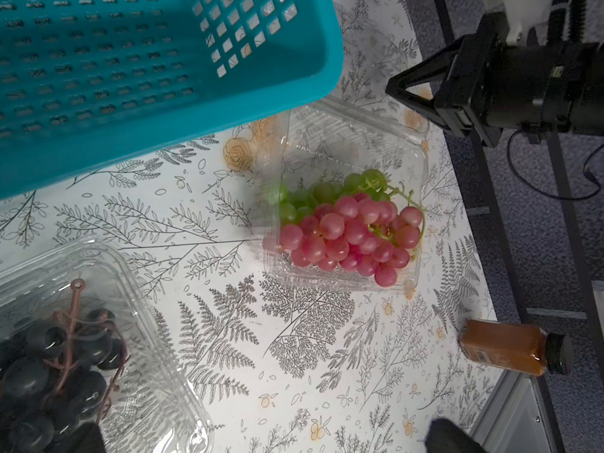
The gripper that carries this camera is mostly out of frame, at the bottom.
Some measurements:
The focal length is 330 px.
### Measured only along the gripper's pointing direction, how far away from the fingertips is the lid seen at (557, 341), in centimeters? No need to be exact. Reply in plain English.
The lid seen at (557, 341): 22 cm.

### how far left or right do the fingers have to go to be in line with the lid seen at (557, 341)
[centimeters] No need to be exact. Reply in plain English.
33 cm to the right or so.

### How far does the hand have to reach forward to get level with the small bottle, in centimeters? No need to be exact. Reply in plain English.
Approximately 23 cm.

